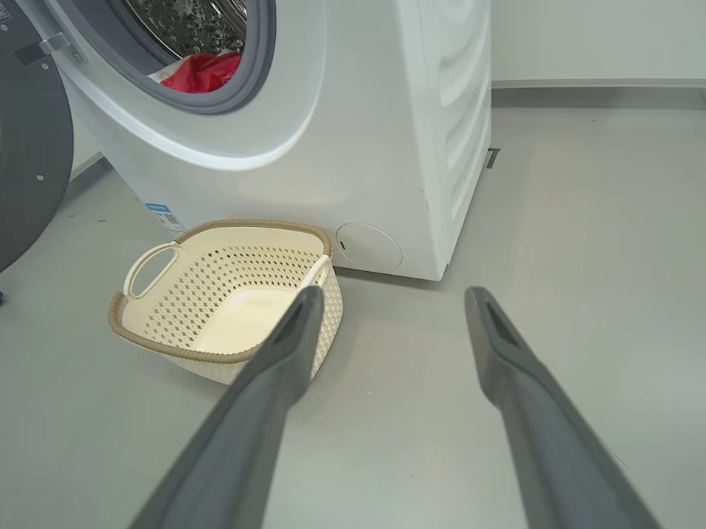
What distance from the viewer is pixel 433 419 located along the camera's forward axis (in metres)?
0.457

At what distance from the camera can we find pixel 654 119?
0.805 metres

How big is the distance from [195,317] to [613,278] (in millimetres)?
688

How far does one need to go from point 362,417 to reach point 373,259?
0.249 meters

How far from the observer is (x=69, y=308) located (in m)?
0.827

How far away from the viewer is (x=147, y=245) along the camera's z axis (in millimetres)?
932

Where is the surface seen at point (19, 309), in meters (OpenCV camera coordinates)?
(-0.778, 0.106, 0.872)

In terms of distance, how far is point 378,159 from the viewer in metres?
0.458

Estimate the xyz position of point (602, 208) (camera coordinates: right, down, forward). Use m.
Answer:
(0.461, -0.106, 0.651)

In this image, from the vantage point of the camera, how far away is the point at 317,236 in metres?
0.563

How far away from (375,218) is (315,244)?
0.106m

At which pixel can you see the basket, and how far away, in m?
(254, 223), 0.613 m

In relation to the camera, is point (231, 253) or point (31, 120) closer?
point (31, 120)

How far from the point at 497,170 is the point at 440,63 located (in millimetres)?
428

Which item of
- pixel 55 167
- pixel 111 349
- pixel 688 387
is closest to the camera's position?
pixel 688 387

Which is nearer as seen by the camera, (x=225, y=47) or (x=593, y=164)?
(x=225, y=47)

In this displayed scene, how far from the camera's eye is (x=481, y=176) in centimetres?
80.4

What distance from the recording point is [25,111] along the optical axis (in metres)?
0.503
